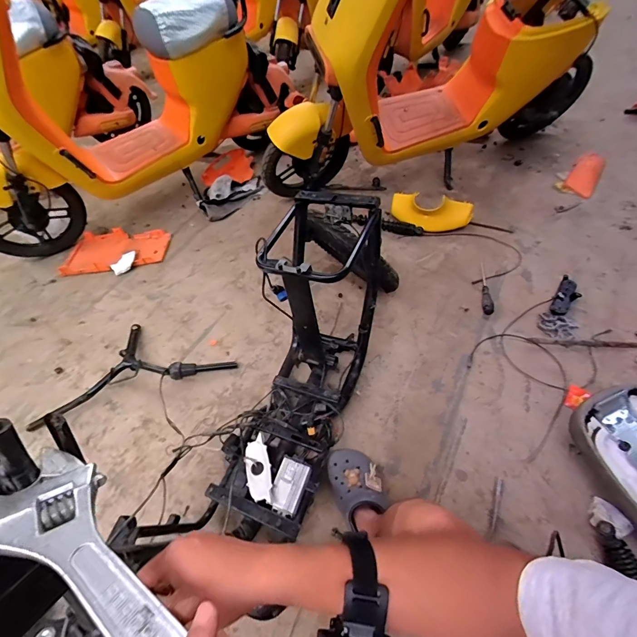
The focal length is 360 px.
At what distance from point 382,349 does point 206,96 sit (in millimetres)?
1230

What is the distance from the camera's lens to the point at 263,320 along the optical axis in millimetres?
1167

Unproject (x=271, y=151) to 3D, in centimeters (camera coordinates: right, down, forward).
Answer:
(-17.4, -61.5, 131.1)

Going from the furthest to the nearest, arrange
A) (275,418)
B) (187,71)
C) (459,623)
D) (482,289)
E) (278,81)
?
1. (278,81)
2. (187,71)
3. (482,289)
4. (275,418)
5. (459,623)

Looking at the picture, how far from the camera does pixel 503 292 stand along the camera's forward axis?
1145 mm

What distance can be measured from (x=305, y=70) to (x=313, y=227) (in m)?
1.844

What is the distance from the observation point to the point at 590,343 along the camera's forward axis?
101.2cm

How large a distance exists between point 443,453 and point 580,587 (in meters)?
0.618

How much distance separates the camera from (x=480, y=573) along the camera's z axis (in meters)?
0.300

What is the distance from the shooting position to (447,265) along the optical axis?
4.144 ft

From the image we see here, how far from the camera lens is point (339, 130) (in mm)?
1278

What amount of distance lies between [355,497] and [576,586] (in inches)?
20.49

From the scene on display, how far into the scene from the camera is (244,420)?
34.16 inches

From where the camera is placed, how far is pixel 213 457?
2.973 feet

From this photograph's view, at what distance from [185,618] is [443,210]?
4.527ft

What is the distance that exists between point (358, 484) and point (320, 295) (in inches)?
23.71

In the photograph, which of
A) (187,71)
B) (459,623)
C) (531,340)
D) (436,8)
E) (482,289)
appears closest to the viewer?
(459,623)

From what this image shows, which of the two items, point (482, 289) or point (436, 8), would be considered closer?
point (482, 289)

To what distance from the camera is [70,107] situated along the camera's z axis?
5.533 feet

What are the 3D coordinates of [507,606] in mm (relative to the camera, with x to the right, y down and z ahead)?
(152, 232, 287)

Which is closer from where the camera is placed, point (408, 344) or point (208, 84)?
point (408, 344)

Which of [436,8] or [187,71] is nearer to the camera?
[187,71]

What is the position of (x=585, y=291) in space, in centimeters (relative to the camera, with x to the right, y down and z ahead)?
(85.3, -8.8, 114.0)
